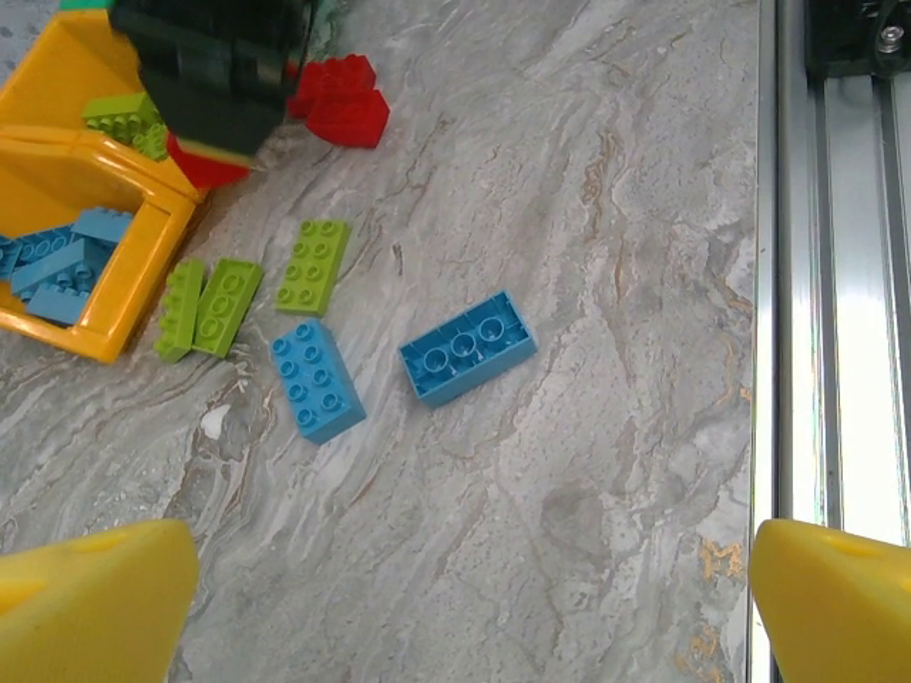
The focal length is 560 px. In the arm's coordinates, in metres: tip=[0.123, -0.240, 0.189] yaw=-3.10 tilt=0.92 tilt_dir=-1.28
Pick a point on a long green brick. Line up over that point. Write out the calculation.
Long green brick: at (185, 281)
Going straight down, the gripper lands at: (595, 581)
Error right in the image ≈ -0.240 m
Error up in the image ≈ 0.179 m
Image right, in the arm's axes = (cos(yaw), sin(yaw)) = (cos(-3.10), sin(-3.10)) = (-0.999, -0.042)
Image up, in the arm's axes = (-sin(yaw), cos(yaw)) = (0.042, -0.999)
Move = error right × image right + error up × image up = -0.240 × (-0.999, -0.042) + 0.179 × (0.042, -0.999) = (0.247, -0.169) m
New position = tip + move = (0.123, -0.240) + (0.247, -0.169) = (0.370, -0.409) m
Length of the move = √(0.247² + (-0.169)²) = 0.299 m
Lined up before moving (within 0.02 m)? 0.299 ≥ 0.02, so no
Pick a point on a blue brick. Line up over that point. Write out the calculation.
Blue brick: at (488, 340)
Going straight down, the gripper lands at: (595, 581)
Error right in the image ≈ -0.039 m
Error up in the image ≈ 0.111 m
Image right, in the arm's axes = (cos(yaw), sin(yaw)) = (cos(-3.10), sin(-3.10)) = (-0.999, -0.042)
Image up, in the arm's axes = (-sin(yaw), cos(yaw)) = (0.042, -0.999)
Move = error right × image right + error up × image up = -0.039 × (-0.999, -0.042) + 0.111 × (0.042, -0.999) = (0.044, -0.109) m
New position = tip + move = (0.123, -0.240) + (0.044, -0.109) = (0.167, -0.349) m
Length of the move = √(0.044² + (-0.109)²) = 0.118 m
Lined up before moving (within 0.02 m)? 0.118 ≥ 0.02, so no
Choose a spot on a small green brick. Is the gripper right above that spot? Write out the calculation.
Small green brick: at (318, 252)
Going straight down, the gripper lands at: (595, 581)
Error right in the image ≈ -0.149 m
Error up in the image ≈ 0.188 m
Image right, in the arm's axes = (cos(yaw), sin(yaw)) = (cos(-3.10), sin(-3.10)) = (-0.999, -0.042)
Image up, in the arm's axes = (-sin(yaw), cos(yaw)) = (0.042, -0.999)
Move = error right × image right + error up × image up = -0.149 × (-0.999, -0.042) + 0.188 × (0.042, -0.999) = (0.157, -0.182) m
New position = tip + move = (0.123, -0.240) + (0.157, -0.182) = (0.280, -0.422) m
Length of the move = √(0.157² + (-0.182)²) = 0.240 m
Lined up (within 0.02 m)? 0.240 ≥ 0.02, so no
